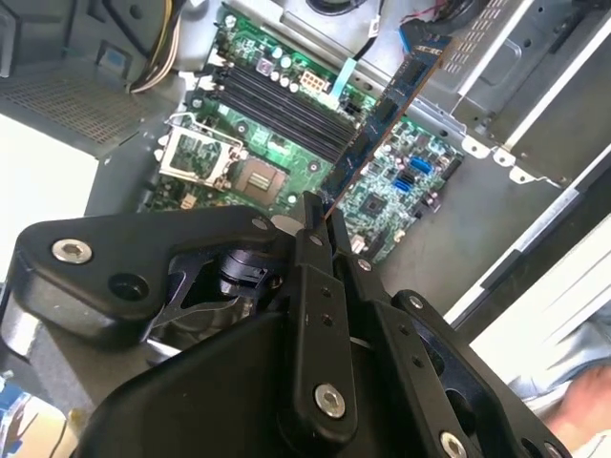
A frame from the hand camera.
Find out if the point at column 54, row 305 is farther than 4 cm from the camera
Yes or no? yes
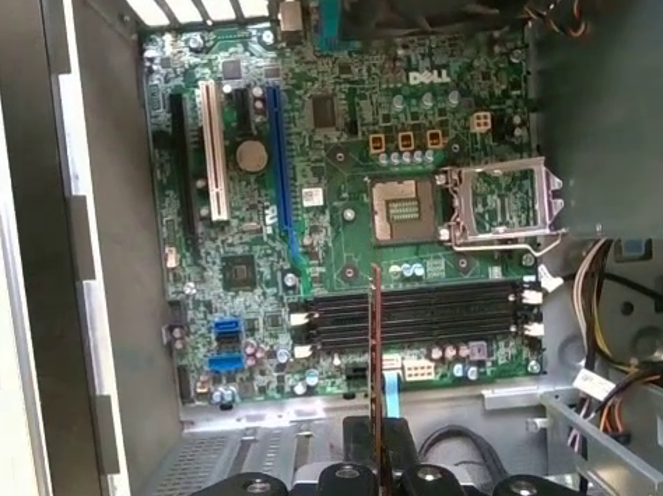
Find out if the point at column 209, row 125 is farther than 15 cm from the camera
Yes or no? yes
